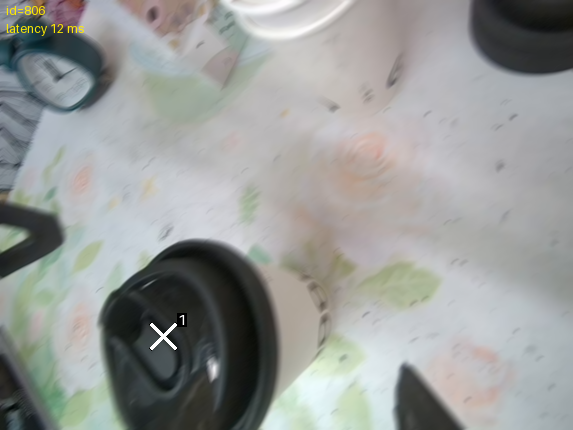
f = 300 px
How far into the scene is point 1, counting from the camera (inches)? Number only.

5

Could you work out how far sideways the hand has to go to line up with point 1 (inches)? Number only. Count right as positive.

-2

